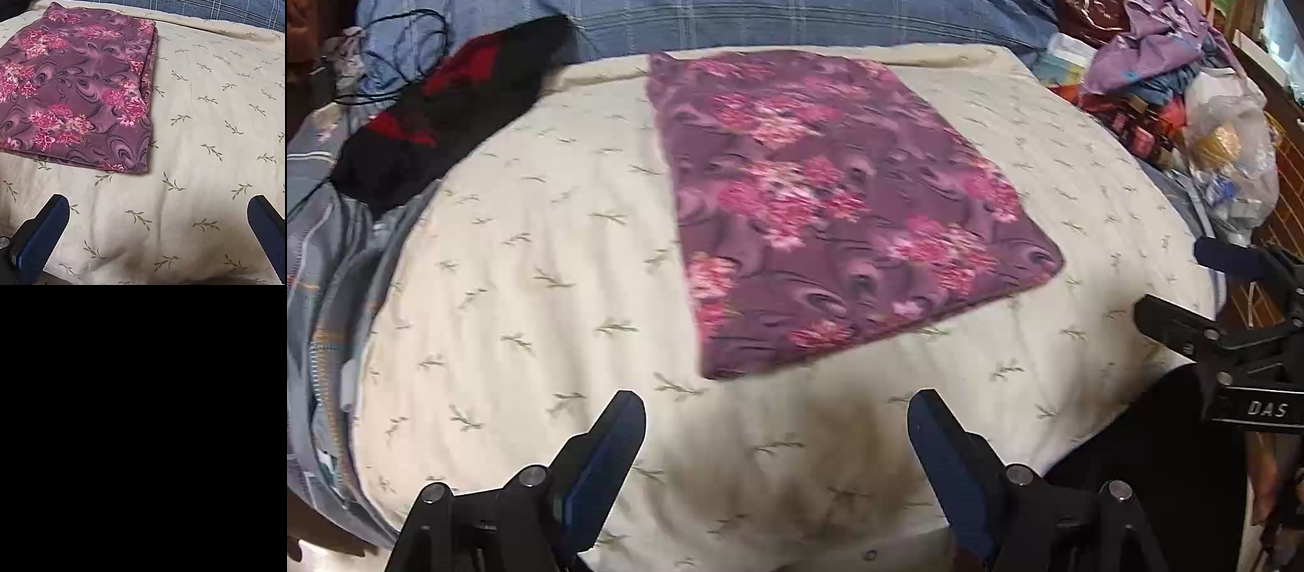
The z-distance from the camera to point x=177, y=116 is 10 inches.
The cloth at pixel x=67, y=93 sits 9 inches from the camera.
The scene depth at point x=181, y=96 is 10 inches.
